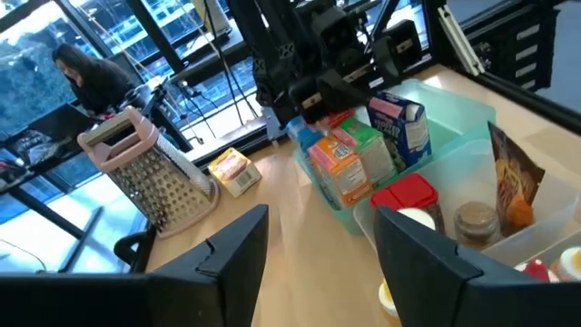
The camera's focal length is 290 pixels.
[request] Which way, left or right, should the red lid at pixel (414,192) be dragged across the image to reach the brown packet?
[reply] right
[request] Is the red lid too wide for the fingers, given they open to 7 centimeters? Reply YES or NO.
[reply] NO
